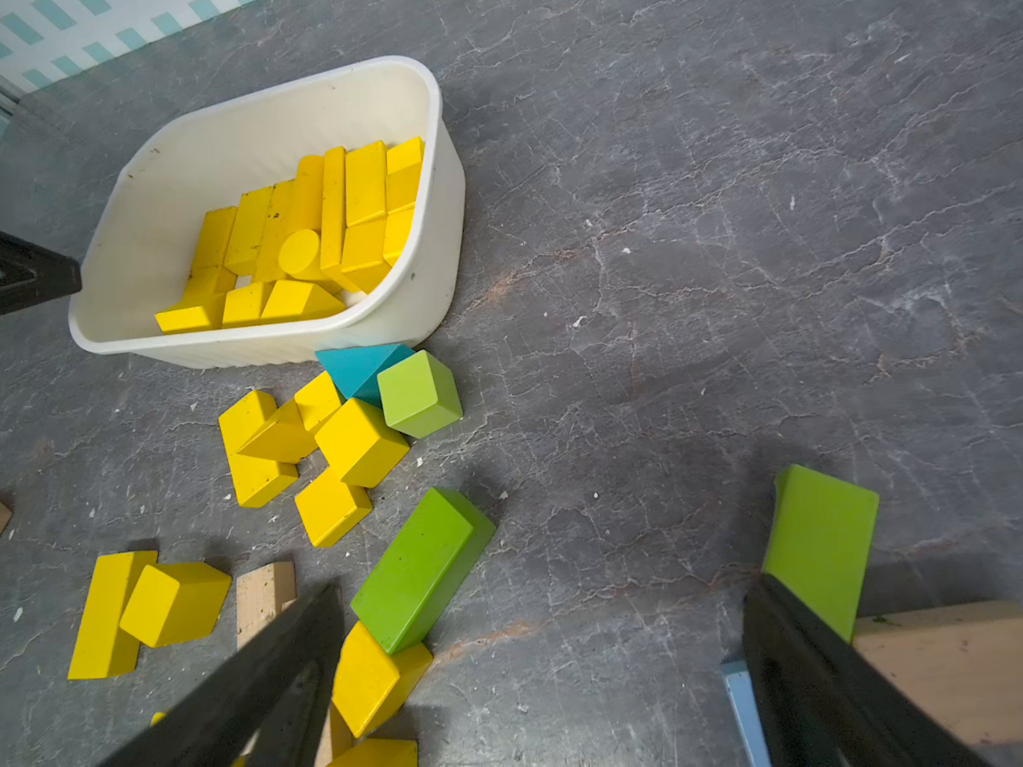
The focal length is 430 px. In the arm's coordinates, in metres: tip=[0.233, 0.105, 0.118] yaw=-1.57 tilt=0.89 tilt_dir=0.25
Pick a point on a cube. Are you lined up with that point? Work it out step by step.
Cube: pixel (421, 401)
Spot straight below the gripper: (607, 588)
Error right in the picture ≈ -0.085 m
Error up in the picture ≈ 0.079 m
Picture right, in the arm's axes = (cos(yaw), sin(yaw)) = (cos(-1.57), sin(-1.57)) = (0.001, -1.000)
Picture up, in the arm's axes = (-sin(yaw), cos(yaw)) = (1.000, 0.001)
Move = error right × picture right + error up × picture up = -0.085 × (0.001, -1.000) + 0.079 × (1.000, 0.001) = (0.079, 0.085) m
New position = tip + move = (0.233, 0.105) + (0.079, 0.085) = (0.312, 0.190) m
Distance to move = √(0.079² + 0.085²) = 0.116 m
Lined up (within 0.02 m)? 0.116 ≥ 0.02, so no
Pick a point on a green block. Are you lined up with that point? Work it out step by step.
Green block: pixel (412, 584)
Spot straight below the gripper: (607, 588)
Error right in the picture ≈ -0.082 m
Error up in the picture ≈ 0.001 m
Picture right, in the arm's axes = (cos(yaw), sin(yaw)) = (cos(-1.57), sin(-1.57)) = (0.001, -1.000)
Picture up, in the arm's axes = (-sin(yaw), cos(yaw)) = (1.000, 0.001)
Move = error right × picture right + error up × picture up = -0.082 × (0.001, -1.000) + 0.001 × (1.000, 0.001) = (0.001, 0.082) m
New position = tip + move = (0.233, 0.105) + (0.001, 0.082) = (0.234, 0.187) m
Distance to move = √(0.001² + 0.082²) = 0.082 m
Lined up (within 0.02 m)? 0.082 ≥ 0.02, so no
